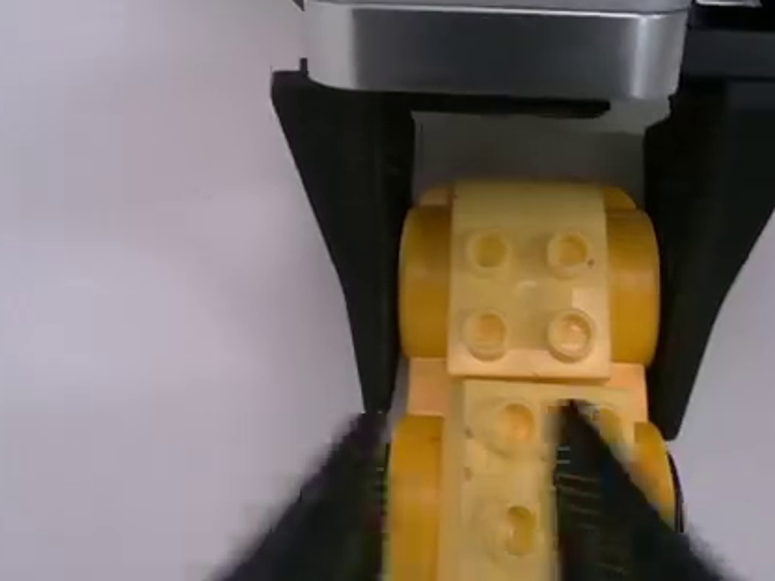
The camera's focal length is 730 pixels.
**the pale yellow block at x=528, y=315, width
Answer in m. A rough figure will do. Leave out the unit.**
0.03

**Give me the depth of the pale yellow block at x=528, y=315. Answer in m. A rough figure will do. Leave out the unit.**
0.14

